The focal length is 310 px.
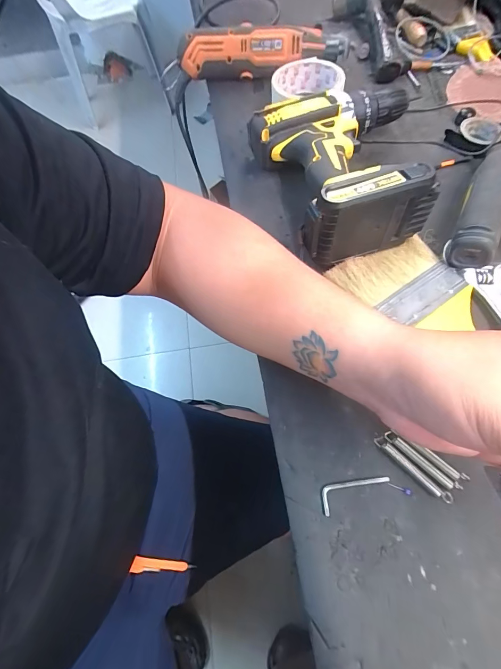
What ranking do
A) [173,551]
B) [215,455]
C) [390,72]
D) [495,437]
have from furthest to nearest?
1. [215,455]
2. [390,72]
3. [173,551]
4. [495,437]

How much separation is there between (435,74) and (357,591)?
2.078ft

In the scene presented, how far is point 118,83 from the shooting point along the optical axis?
1.856 metres

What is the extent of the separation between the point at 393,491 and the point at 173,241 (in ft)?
0.891

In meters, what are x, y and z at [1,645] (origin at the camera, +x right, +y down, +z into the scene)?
(-0.168, 0.210, 0.211)

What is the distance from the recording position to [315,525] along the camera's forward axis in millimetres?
237

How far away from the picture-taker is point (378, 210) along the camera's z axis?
263 millimetres

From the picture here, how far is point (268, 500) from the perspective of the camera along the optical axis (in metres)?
0.518

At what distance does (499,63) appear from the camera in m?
0.432

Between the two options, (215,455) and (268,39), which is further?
(215,455)

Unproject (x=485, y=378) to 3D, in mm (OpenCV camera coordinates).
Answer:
(111, 21, 147)

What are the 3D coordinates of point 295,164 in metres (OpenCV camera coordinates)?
(0.052, -0.197, 0.363)

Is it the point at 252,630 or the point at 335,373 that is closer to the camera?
the point at 335,373

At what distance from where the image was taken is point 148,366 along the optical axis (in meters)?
1.122

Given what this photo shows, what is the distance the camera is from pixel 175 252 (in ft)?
0.887

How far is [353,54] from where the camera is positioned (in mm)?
497

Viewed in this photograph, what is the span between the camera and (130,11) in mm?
1261

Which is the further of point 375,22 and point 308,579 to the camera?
point 375,22

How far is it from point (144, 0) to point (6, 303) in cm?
188.6

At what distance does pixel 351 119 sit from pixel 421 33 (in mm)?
273

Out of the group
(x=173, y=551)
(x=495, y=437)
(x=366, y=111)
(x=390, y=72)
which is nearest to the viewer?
(x=495, y=437)

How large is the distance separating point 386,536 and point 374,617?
5.0 centimetres

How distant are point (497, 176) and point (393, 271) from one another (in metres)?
0.140
